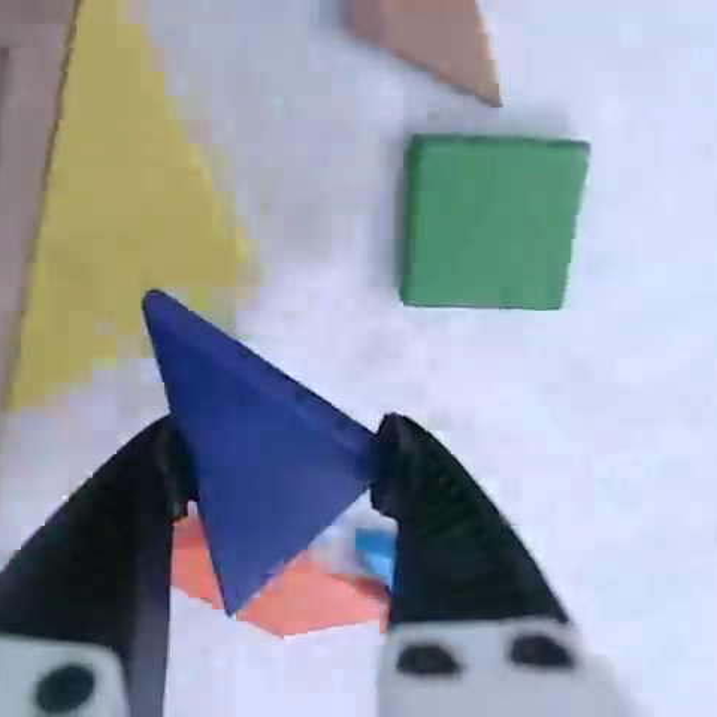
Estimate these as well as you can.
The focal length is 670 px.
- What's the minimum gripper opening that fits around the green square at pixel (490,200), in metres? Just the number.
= 0.038
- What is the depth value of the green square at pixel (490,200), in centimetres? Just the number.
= 14.6
